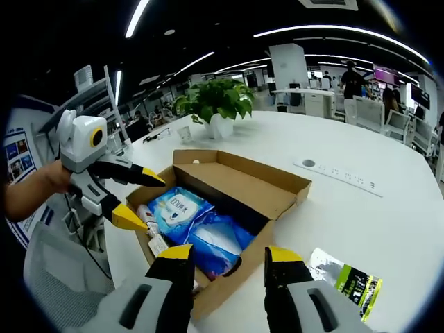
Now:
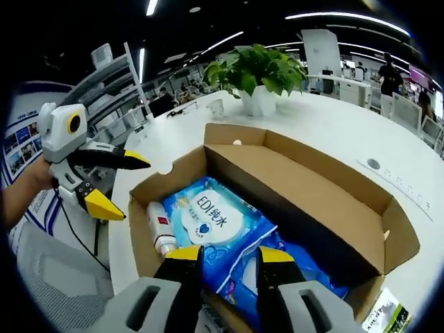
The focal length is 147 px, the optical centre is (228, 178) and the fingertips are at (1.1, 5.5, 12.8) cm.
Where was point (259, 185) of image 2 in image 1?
[209, 188]
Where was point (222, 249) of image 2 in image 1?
[185, 224]
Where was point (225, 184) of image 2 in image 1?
[188, 189]
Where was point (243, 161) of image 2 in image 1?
[200, 174]
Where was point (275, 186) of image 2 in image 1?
[219, 188]
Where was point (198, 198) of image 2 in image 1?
[171, 199]
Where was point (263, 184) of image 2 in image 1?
[211, 187]
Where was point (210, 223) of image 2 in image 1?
[178, 212]
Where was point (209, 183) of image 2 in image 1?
[178, 190]
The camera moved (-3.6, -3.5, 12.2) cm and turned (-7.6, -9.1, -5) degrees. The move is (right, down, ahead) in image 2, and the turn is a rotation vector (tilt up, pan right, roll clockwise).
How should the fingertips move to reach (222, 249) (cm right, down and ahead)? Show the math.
Same point in image 1: (185, 224)
Lens distortion: small
With the camera's turn undone = (185, 224) rotated by (7.6, 9.1, 5) degrees = (208, 200)
Disparity in y = 200 − 249 = -49 px
Pixels from centre = 200 − 178 = 22 px
Depth = (focal length × move down − pixels from centre × move ahead) / disparity = (147 × (-3.5) − 22 × 12.2) / (-49) = (-514.5 − 268.4) / (-49) = -782.9 / (-49) = 16.0 cm
Right of the camera ≈ -0.7 cm
Down from the camera ≈ 8.4 cm
From the fingertips = (right, down, depth) − fingertips = (-0.7, 8.4, 16.0) − (1.1, 5.5, 12.8) = (-1.8, 2.9, 3.2) cm
If I closed now, would that point be between the fingertips? no
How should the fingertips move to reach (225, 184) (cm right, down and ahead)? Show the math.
Same point in image 1: (188, 189)
Lens distortion: small
With the camera's turn undone = (188, 189) rotated by (7.6, 9.1, 5) degrees = (212, 167)
Disparity in y = 167 − 184 = -17 px
Pixels from centre = 167 − 178 = -11 px
Depth = (focal length × move down − pixels from centre × move ahead) / disparity = (147 × (-3.5) − (-11) × 12.2) / (-17) = (-514.5 − (-134.2)) / (-17) = -380.3 / (-17) = 22.4 cm
Right of the camera = (x − centre x) × depth / focal length = (225 − 228) × 22.4 / 147 = -0.5 cm
Down from the camera = (y − centre y) × depth / focal length = (184 − 178) × 22.4 / 147 = 0.9 cm
From the fingertips = (right, down, depth) − fingertips = (-0.5, 0.9, 22.4) − (1.1, 5.5, 12.8) = (-1.6, -4.6, 9.6) cm
If I closed now, would that point be between the fingertips? no
